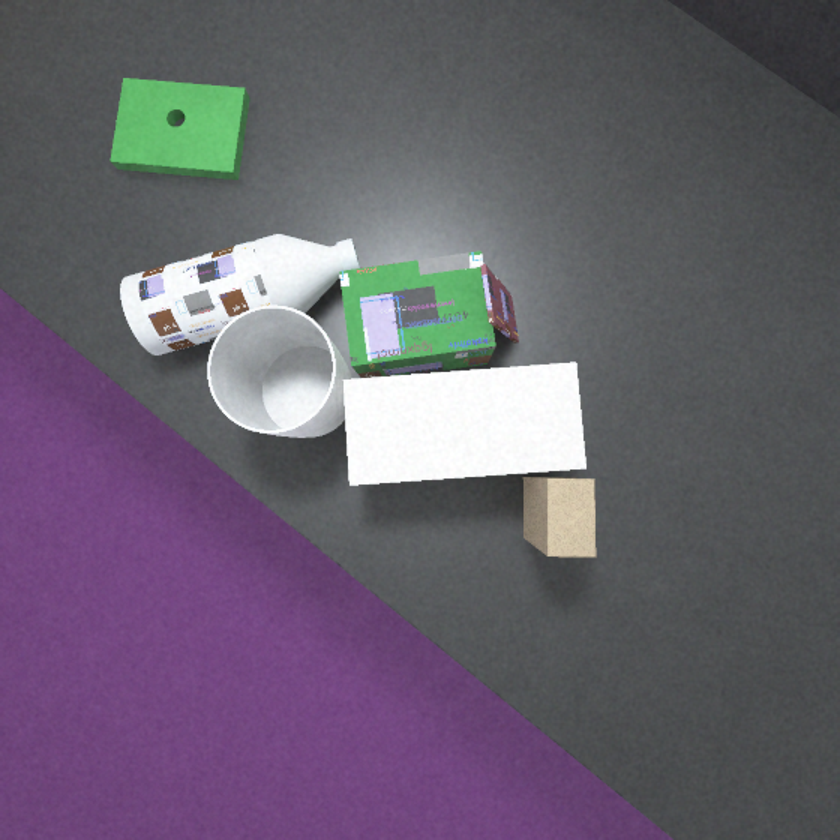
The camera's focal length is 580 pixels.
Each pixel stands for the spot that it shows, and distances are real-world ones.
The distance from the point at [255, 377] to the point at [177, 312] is 78 mm.
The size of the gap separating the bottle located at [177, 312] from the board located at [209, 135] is 81 mm.
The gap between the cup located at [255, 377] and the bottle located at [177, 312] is 17 mm.
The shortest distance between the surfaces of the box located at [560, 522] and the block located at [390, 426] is 4 mm.
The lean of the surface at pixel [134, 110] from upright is 90 degrees.
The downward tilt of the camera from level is 85 degrees.
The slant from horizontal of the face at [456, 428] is 0 degrees.
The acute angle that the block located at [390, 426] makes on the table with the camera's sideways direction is 4 degrees.
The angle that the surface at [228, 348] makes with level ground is 90 degrees.
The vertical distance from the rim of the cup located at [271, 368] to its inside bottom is 109 mm.
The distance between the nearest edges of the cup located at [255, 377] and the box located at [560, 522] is 157 mm.
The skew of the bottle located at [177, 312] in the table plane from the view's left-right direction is 16 degrees.
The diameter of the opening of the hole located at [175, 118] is 17 mm.
